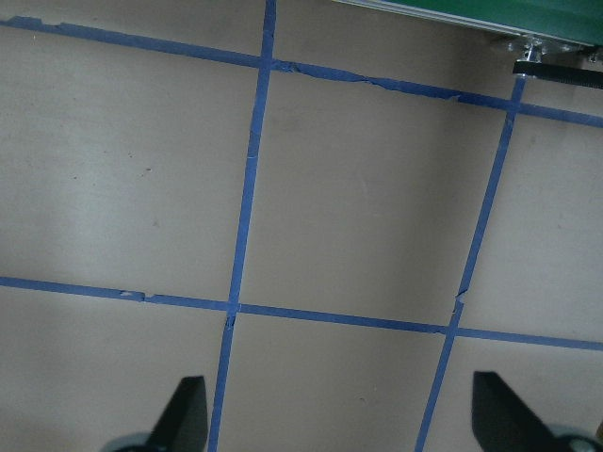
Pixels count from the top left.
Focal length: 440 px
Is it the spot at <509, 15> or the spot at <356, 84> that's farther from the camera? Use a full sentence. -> Comparing the spot at <356, 84> and the spot at <509, 15>, the more distant object is the spot at <356, 84>.
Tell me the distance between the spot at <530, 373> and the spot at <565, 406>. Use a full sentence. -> The Euclidean distance from the spot at <530, 373> to the spot at <565, 406> measures 7.2 cm.
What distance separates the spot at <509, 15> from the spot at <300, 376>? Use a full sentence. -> The actual distance between the spot at <509, 15> and the spot at <300, 376> is close to 39.4 cm.
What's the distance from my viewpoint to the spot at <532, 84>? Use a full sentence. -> The spot at <532, 84> sits 41.3 cm from the camera.
